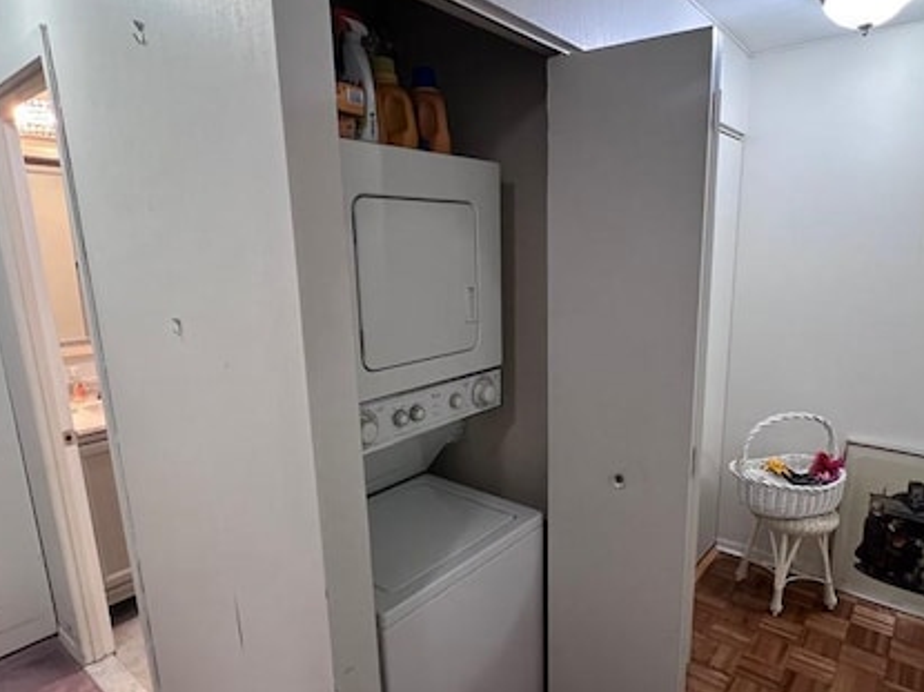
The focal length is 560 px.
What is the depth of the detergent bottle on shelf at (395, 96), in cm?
133.0
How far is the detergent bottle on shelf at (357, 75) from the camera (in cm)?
116.3
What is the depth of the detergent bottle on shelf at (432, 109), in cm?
140.7
